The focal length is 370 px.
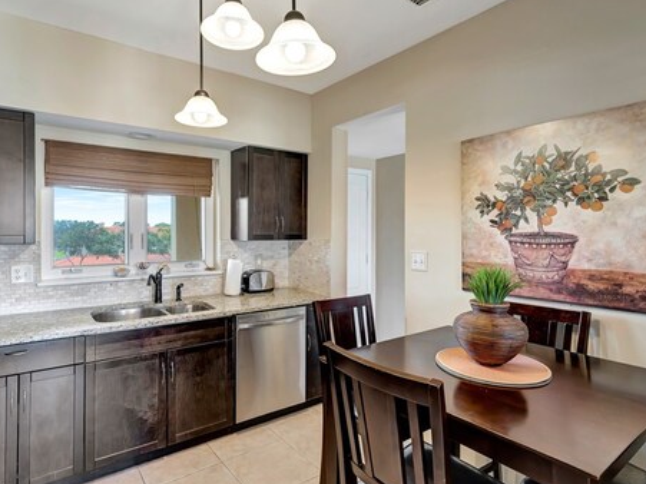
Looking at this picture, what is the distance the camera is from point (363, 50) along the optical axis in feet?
8.91

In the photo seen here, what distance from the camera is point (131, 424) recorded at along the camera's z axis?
2.16 meters

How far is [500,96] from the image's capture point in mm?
2255

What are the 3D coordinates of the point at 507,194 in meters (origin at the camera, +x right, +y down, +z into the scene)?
(1.00, -0.26, 2.19)

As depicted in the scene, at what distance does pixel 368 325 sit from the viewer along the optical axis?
2.25 m

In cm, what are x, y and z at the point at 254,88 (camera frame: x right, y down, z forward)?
(-60, -130, 312)

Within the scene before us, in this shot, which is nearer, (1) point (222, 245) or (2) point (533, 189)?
(2) point (533, 189)

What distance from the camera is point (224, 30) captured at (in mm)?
1444

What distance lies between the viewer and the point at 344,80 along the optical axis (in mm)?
3185

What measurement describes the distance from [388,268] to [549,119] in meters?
3.09

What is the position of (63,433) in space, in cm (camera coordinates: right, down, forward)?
(-145, 107, 194)

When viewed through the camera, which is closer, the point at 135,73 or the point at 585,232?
the point at 585,232

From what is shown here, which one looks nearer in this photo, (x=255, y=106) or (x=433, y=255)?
(x=433, y=255)

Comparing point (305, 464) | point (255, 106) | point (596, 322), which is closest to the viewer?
point (596, 322)

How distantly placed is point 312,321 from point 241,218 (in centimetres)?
107

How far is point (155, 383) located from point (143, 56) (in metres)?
2.22

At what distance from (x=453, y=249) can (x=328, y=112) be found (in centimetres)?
166

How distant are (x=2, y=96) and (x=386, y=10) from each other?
229 cm

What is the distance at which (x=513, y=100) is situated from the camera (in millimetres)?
2207

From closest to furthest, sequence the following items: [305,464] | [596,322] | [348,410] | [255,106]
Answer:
[348,410], [596,322], [305,464], [255,106]

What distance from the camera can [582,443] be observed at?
1.04 metres

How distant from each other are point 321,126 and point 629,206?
2282 mm

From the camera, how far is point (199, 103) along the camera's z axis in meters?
1.95
